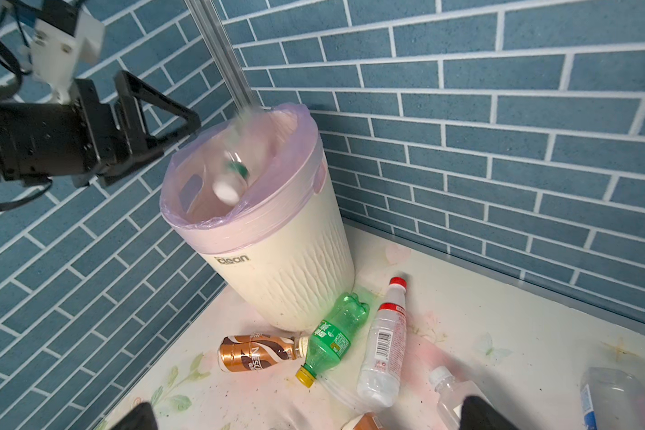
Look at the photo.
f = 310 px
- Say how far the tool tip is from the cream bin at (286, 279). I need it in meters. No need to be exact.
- around 0.38 m
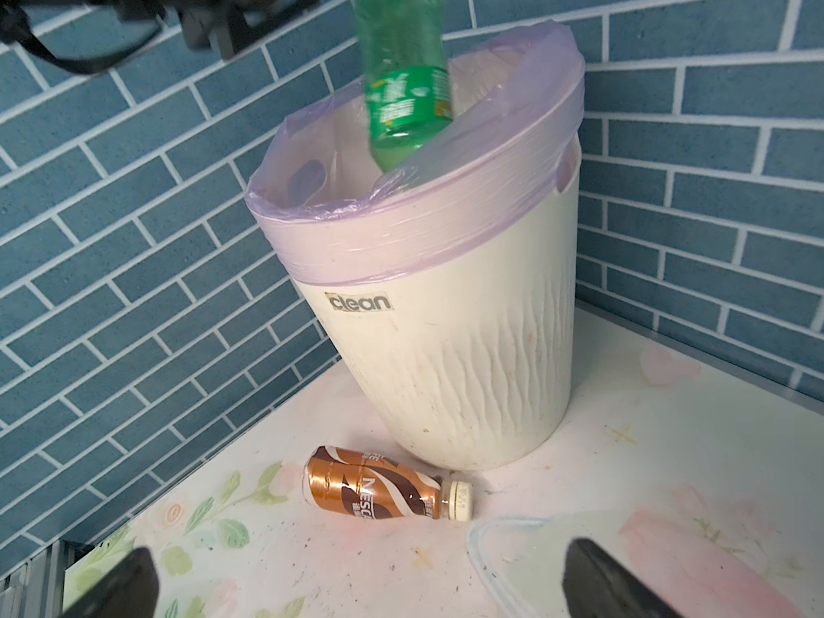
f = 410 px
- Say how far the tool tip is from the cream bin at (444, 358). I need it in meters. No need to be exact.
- around 0.23 m
